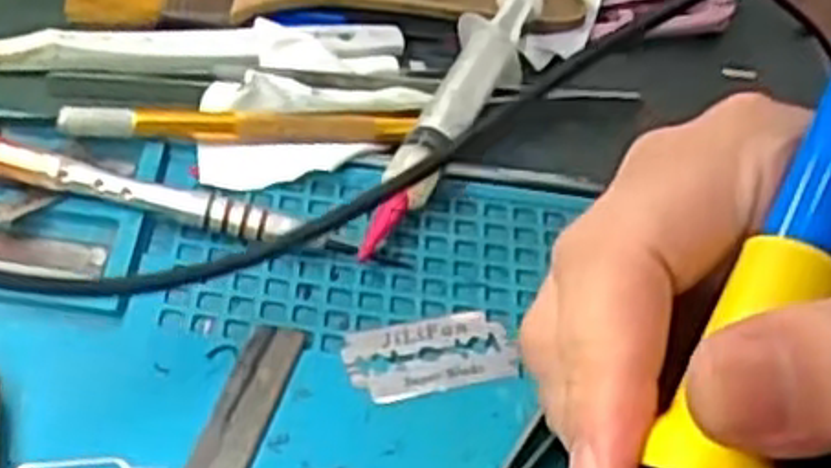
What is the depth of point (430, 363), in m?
0.28
